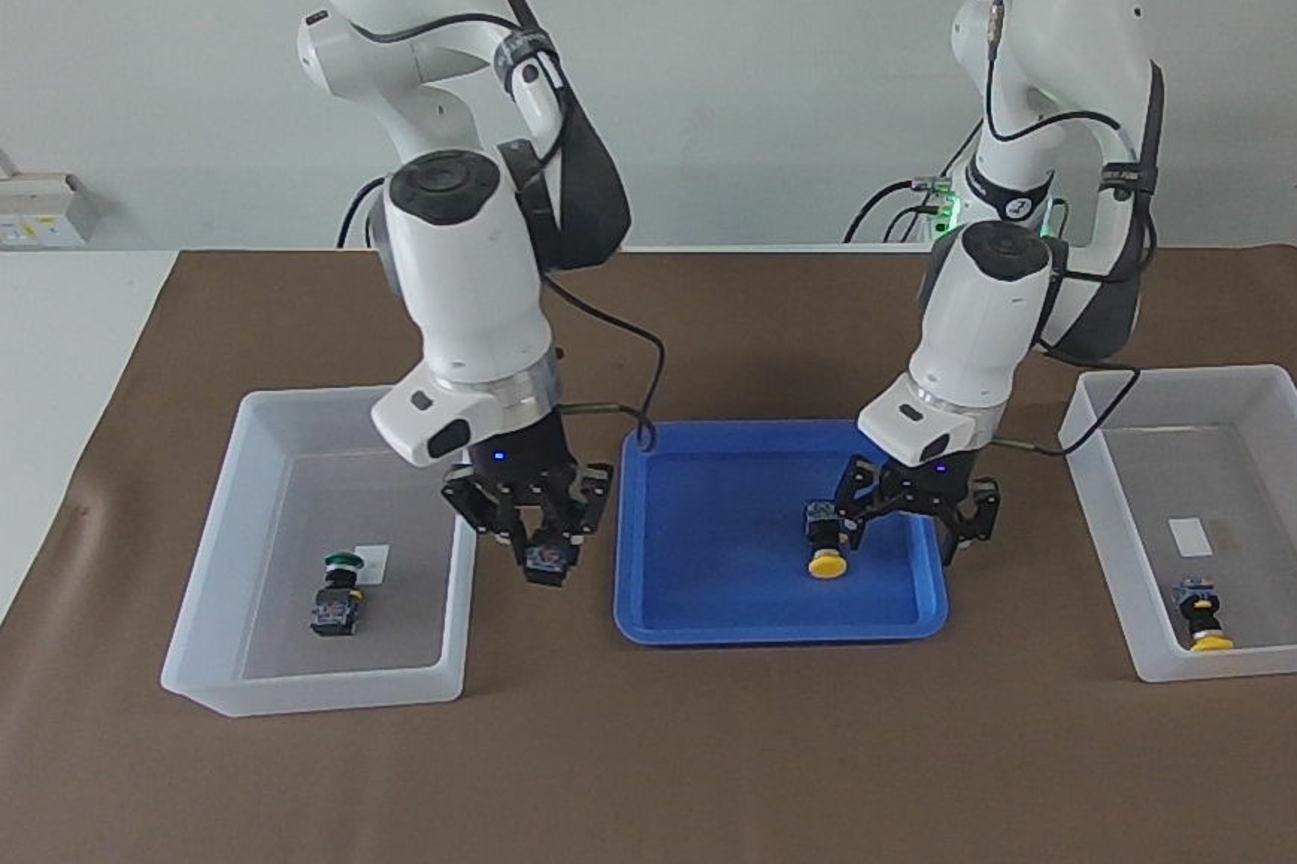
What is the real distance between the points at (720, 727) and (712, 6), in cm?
127.9
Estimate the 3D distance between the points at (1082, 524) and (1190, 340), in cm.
33.4
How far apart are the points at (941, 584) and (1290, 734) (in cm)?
35.4
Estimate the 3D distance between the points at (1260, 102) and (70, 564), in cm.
210.7
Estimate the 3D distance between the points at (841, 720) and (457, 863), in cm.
36.4
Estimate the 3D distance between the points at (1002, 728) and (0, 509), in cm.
107.1
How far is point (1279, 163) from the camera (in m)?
1.966
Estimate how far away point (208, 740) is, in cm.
84.7
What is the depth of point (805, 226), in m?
2.045
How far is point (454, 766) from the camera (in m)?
0.842
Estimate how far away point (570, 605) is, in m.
0.940
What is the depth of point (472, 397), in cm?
61.7
